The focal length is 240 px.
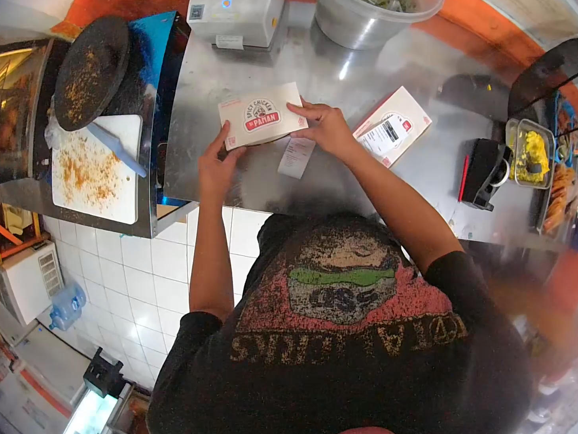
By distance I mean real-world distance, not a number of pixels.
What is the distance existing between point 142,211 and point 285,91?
0.487m

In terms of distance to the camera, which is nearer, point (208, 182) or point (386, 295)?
point (386, 295)

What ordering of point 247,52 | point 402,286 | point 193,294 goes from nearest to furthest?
point 402,286, point 193,294, point 247,52

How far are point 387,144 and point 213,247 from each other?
0.411 metres

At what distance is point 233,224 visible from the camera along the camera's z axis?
57.87 inches

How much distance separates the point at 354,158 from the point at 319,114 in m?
0.110

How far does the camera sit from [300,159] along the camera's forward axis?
540 millimetres

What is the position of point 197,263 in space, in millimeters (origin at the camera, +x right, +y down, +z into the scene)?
(-179, 91, 449)

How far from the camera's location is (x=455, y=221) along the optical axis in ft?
1.924

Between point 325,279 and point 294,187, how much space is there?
33.1 cm

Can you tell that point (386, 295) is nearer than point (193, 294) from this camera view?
Yes

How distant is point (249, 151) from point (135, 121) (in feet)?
1.129

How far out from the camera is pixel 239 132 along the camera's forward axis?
465mm

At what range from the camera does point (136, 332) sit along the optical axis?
184.9cm

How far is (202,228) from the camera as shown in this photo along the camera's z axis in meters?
0.461

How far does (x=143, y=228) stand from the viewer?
59.8 centimetres

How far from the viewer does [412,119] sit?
45.8cm

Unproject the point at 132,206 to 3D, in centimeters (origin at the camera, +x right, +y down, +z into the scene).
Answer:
(-44.3, -2.5, 58.3)

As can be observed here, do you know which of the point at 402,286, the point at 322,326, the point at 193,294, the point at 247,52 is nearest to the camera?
the point at 322,326

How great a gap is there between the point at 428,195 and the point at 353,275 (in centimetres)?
199.6

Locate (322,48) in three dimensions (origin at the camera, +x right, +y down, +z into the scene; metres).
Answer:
(0.090, -0.492, 0.587)

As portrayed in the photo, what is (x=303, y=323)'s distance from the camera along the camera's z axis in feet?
0.717
